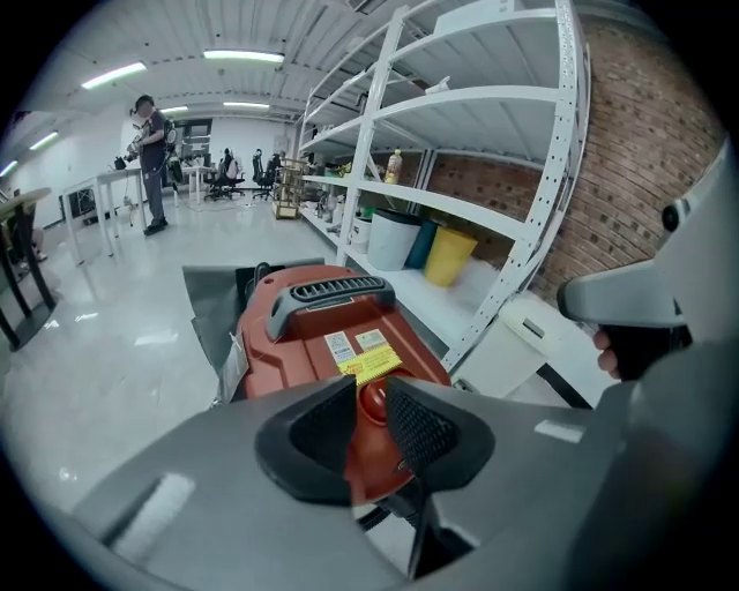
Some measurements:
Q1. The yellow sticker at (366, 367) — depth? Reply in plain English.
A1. The range from the camera to the yellow sticker at (366, 367) is 148 millimeters.

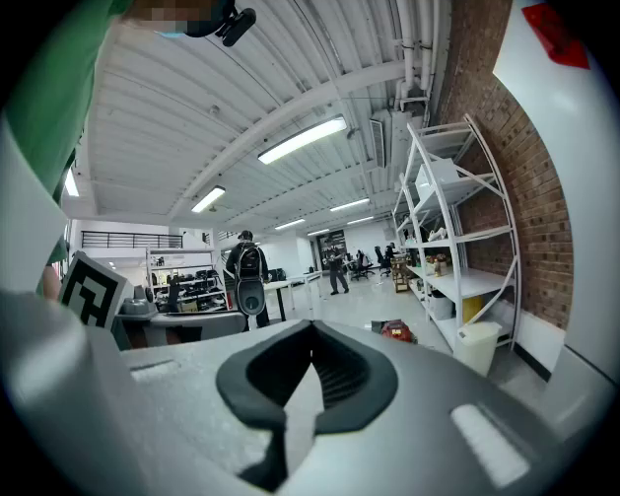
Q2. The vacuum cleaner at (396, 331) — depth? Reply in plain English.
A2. The range from the camera to the vacuum cleaner at (396, 331) is 926 millimeters.

